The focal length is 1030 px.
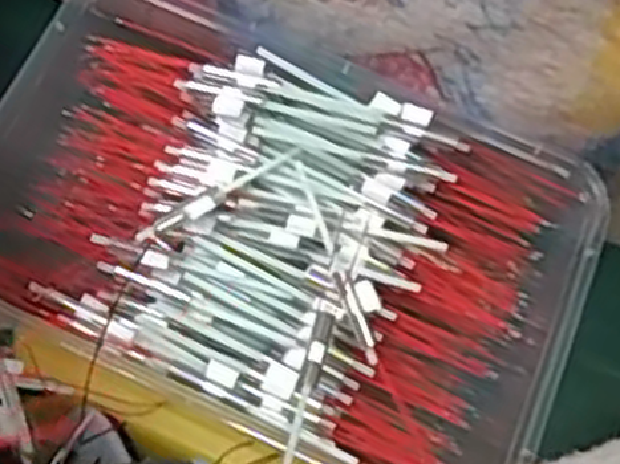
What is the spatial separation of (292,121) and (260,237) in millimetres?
35

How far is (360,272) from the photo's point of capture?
29.7 cm

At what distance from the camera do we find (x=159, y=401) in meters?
0.28

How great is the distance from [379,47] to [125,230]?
0.297 feet

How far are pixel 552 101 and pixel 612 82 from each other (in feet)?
0.06

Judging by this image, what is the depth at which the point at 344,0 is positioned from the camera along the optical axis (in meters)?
0.28

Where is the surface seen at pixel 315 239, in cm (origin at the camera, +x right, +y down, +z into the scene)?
(0.1, 0.2, 29.2)

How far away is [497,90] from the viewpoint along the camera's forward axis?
0.963 ft

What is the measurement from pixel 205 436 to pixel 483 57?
128mm

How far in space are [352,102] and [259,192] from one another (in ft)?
0.12

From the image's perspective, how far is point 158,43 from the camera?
12.48 inches

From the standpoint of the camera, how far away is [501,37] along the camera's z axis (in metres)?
0.28

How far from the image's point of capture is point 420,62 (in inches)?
11.74

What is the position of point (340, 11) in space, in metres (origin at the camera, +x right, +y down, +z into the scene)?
(0.008, -0.061, 0.285)

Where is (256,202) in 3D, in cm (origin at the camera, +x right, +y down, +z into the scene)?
(-1.6, -0.9, 29.9)

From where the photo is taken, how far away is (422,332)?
0.30 metres

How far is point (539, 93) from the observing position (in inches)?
11.27

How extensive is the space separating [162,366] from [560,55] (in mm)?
133
